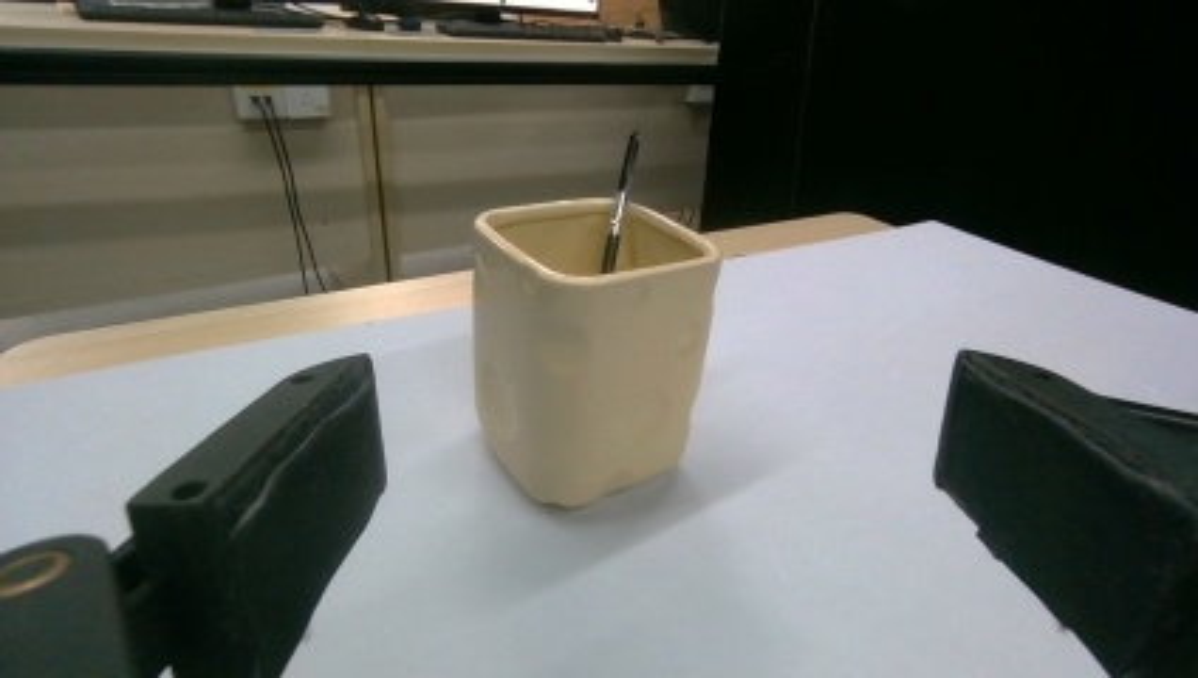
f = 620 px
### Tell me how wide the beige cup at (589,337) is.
A grasp on the beige cup at (589,337) requires a jaw opening of about 3.8 inches.

